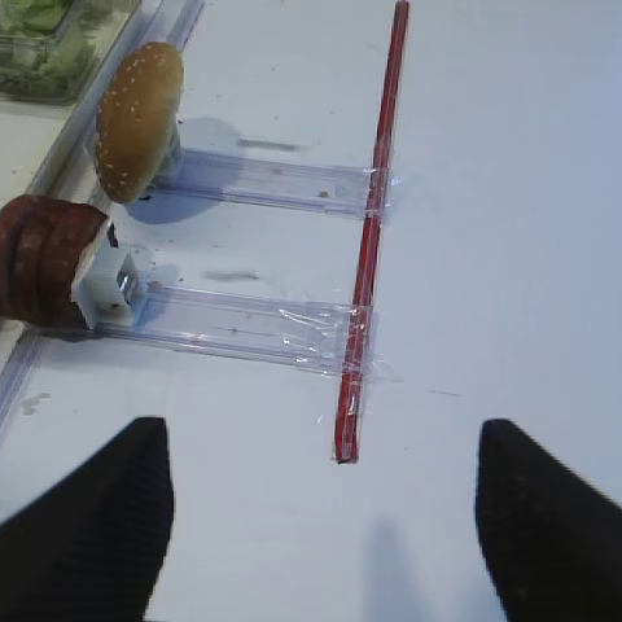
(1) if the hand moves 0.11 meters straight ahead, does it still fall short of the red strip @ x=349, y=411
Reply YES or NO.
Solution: YES.
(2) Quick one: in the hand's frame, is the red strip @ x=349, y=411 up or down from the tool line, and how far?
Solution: 0.095 meters down.
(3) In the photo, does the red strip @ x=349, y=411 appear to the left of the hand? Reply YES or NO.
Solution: NO.
